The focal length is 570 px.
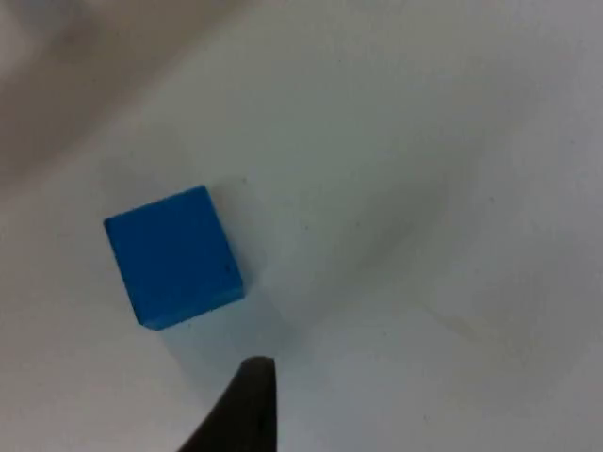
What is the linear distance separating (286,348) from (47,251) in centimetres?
13.3

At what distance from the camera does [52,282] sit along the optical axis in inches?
11.59

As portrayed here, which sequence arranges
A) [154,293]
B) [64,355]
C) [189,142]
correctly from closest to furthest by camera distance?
[154,293]
[64,355]
[189,142]

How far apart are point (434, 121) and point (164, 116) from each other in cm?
15.5

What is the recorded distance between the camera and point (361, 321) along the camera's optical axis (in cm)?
30.5

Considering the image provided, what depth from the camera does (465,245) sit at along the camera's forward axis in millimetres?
321

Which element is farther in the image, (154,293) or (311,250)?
(311,250)

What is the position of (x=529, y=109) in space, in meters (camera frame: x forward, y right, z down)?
(0.345, 0.137, -0.079)

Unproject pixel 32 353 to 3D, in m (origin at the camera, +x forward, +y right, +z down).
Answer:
(0.285, -0.132, 0.055)

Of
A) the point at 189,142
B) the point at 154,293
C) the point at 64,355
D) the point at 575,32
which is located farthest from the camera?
the point at 575,32

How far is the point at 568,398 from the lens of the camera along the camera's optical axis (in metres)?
0.306

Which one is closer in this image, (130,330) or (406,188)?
(130,330)

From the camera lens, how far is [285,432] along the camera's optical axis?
0.288 m

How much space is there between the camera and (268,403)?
9.5 cm

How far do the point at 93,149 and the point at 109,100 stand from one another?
0.030m

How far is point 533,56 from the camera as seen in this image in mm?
354

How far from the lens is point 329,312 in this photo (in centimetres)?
30.4

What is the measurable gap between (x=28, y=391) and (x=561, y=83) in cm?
34.2

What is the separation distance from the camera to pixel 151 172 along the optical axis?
1.030 ft

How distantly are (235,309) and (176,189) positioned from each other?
73 mm

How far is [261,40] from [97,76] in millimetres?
96

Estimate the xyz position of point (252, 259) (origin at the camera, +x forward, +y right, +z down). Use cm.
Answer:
(30.7, -2.5, 0.9)

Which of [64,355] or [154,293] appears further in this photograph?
[64,355]
